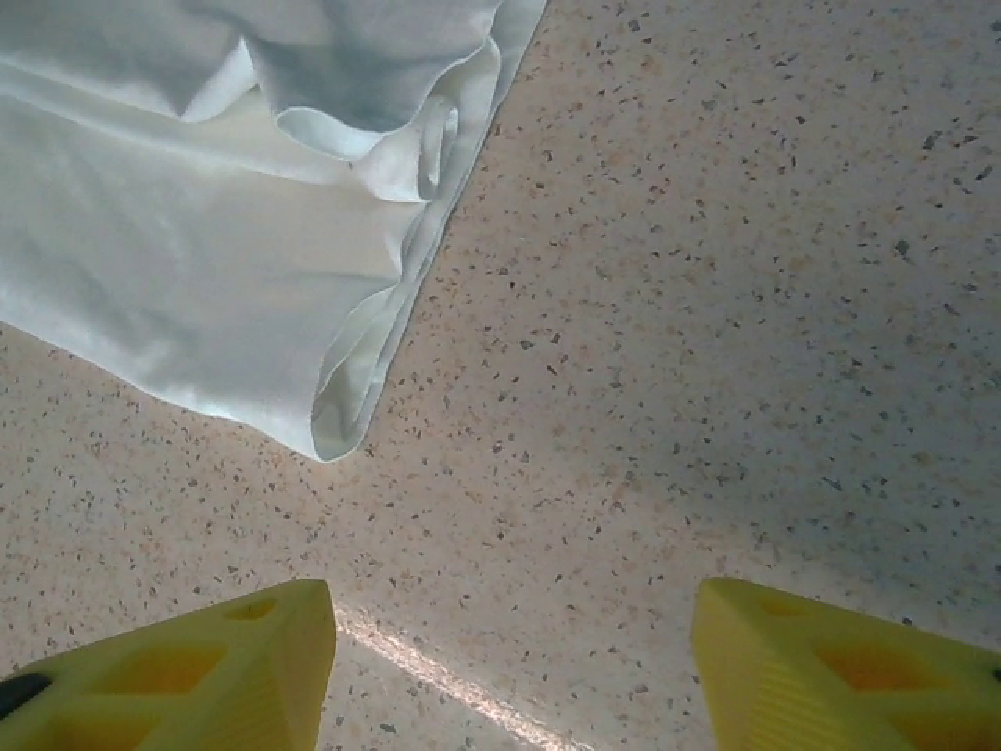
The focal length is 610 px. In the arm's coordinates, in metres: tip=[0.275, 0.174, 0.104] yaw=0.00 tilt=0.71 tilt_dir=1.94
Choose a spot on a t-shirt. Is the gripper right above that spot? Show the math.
T-shirt: pixel (204, 219)
Spot straight below the gripper: (605, 557)
Gap right in the image ≈ -0.157 m
Gap up in the image ≈ 0.129 m
Image right, in the arm's axes = (cos(yaw), sin(yaw)) = (cos(0.00), sin(0.00)) = (1.000, 0.000)
Image up, in the arm's axes = (-sin(yaw), cos(yaw)) = (0.000, 1.000)
Move = gap right * image right + gap up * image up = -0.157 * (1.000, 0.000) + 0.129 * (0.000, 1.000) = (-0.157, 0.129) m
Goal = tip + move = (0.275, 0.174) + (-0.157, 0.129) = (0.118, 0.303) m
Distance to move = sqrt((-0.157)^2 + 0.129^2) = 0.203 m
Lined up (within 0.02 m)? 0.203 >= 0.02, so no
